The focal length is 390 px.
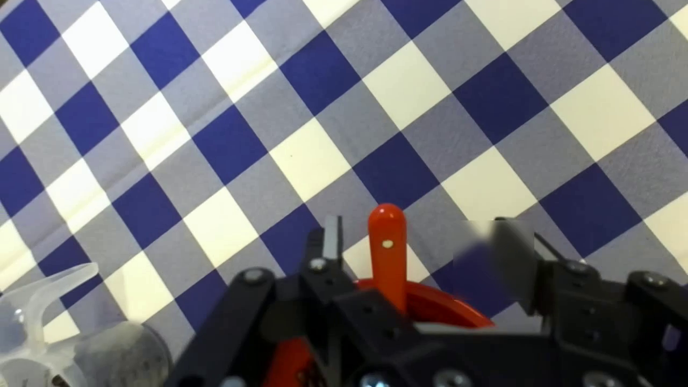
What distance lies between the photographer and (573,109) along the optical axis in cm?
24.0

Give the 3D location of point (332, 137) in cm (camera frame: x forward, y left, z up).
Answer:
(26.7, 0.7, 3.8)

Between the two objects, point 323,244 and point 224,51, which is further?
point 224,51

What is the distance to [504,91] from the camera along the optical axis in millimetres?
247

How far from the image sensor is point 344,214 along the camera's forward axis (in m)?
0.266

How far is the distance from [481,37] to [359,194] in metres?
0.126

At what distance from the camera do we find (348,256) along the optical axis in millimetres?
266

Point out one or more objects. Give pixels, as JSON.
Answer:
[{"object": "red handle", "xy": [388, 252]}, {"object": "clear jar", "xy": [121, 349]}]

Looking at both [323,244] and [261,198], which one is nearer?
[323,244]

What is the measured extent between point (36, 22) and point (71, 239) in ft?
0.562

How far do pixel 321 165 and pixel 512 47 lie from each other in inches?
5.60

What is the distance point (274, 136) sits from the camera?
274mm

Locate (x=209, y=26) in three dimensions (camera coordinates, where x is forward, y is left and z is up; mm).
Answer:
(282, 96, 120)

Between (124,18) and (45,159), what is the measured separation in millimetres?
126

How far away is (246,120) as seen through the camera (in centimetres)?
27.8

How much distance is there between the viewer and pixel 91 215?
301mm

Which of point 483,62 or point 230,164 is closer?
point 483,62

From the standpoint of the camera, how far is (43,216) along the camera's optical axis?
0.309 metres
